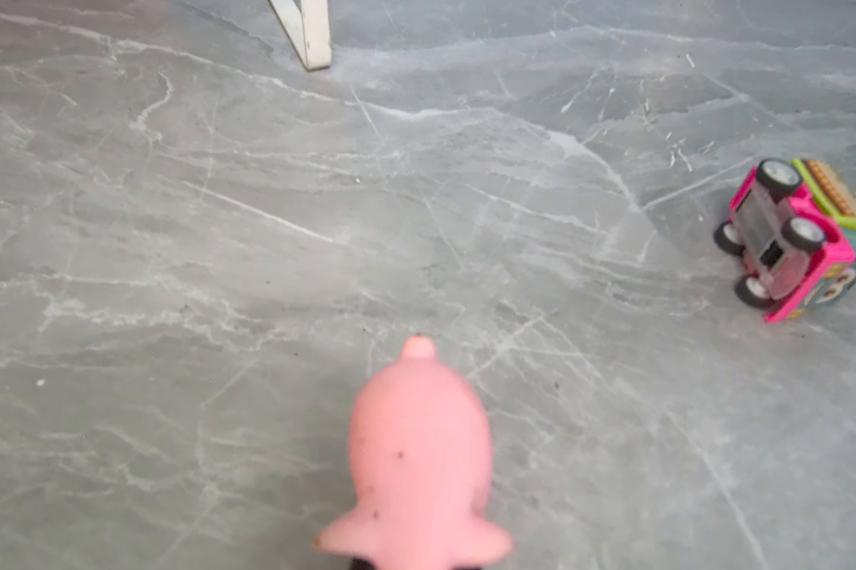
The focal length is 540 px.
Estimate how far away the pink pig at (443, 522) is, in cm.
8.3
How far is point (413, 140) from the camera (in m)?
0.224
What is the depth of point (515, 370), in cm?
15.5
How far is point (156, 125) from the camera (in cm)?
22.3
